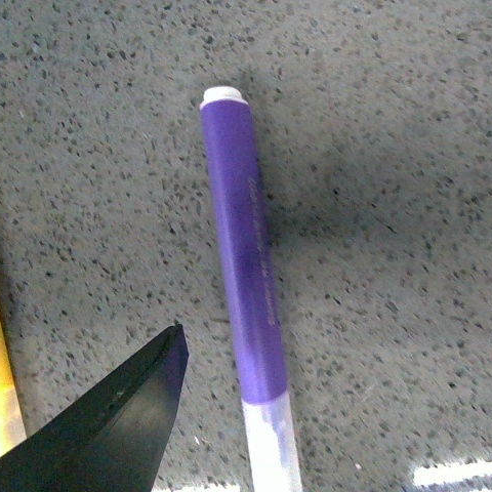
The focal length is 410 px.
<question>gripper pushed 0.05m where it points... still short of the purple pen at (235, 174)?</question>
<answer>no</answer>
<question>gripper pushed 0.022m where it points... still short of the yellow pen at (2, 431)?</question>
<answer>no</answer>
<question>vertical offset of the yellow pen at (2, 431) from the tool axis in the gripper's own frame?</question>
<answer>down: 0.050m</answer>
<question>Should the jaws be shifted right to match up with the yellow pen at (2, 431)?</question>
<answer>no</answer>
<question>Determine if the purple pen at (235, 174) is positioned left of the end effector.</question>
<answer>yes</answer>
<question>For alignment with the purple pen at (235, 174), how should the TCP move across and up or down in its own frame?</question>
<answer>left: 0.030m, up: 0.029m</answer>
